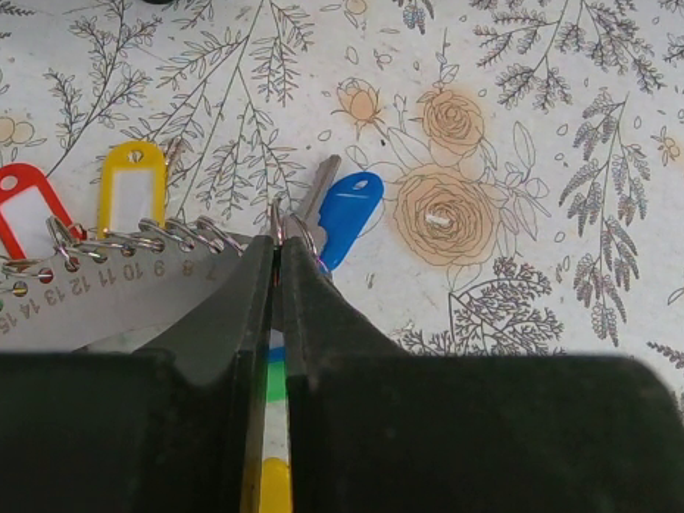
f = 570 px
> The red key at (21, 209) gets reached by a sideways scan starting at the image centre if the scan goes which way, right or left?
left
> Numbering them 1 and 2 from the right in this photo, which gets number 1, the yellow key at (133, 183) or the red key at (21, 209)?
the yellow key
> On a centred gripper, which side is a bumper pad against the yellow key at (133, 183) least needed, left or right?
right
